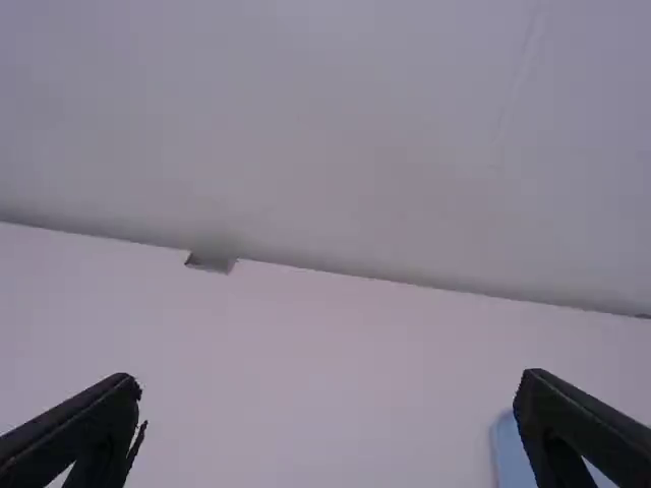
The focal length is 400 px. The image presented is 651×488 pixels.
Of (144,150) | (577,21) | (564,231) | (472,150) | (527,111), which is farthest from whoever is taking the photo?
(144,150)

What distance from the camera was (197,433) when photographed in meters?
0.369

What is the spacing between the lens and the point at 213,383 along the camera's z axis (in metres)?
0.408

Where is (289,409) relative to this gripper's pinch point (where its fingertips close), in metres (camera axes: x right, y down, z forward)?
(-0.038, 0.123, 0.297)

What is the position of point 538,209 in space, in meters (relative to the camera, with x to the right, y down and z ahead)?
(0.236, -0.043, 0.441)

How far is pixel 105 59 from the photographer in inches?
16.72

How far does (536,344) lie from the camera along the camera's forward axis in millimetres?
462

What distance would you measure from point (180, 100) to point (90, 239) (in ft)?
0.864

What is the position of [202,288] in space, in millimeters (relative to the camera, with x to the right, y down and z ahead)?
(-157, 50, 507)

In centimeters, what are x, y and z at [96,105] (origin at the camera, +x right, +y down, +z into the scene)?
(-26.9, -16.8, 46.1)

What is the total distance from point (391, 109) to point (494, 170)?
129mm

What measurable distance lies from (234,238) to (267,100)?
20.7 cm

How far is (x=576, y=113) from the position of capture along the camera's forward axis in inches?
14.60

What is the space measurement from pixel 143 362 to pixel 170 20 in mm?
349

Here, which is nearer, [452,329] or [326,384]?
[326,384]

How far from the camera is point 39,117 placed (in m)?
0.487

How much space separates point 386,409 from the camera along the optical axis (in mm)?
396

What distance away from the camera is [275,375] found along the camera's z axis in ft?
1.374

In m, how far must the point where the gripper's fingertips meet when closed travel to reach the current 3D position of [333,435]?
0.313

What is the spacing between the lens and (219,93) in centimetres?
42.6

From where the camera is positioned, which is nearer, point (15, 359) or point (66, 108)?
point (15, 359)

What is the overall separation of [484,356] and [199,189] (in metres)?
0.399

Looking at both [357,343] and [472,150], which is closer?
[472,150]

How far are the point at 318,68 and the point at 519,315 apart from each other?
0.373 meters

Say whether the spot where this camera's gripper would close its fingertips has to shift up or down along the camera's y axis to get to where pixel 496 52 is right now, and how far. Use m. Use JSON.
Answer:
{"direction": "up", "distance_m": 0.210}

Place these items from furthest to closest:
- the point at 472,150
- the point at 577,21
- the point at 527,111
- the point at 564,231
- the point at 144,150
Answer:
the point at 144,150, the point at 564,231, the point at 472,150, the point at 527,111, the point at 577,21

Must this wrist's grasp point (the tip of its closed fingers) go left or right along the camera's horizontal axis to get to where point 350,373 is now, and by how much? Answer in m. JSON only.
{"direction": "right", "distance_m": 0.024}
